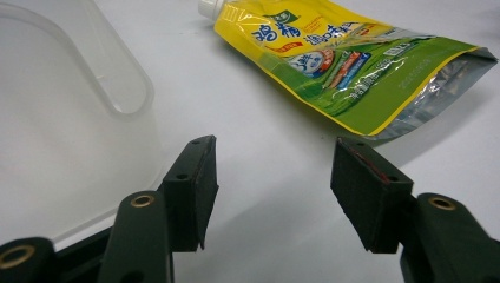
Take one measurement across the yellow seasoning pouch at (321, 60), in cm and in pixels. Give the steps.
True span ≈ 17.6 cm
Edges: (215, 28), (452, 101)
Apparent span = √((452 - 215)² + (101 - 28)²) = 248 px
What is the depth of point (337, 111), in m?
0.136
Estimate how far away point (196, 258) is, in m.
0.107
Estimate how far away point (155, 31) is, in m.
0.232
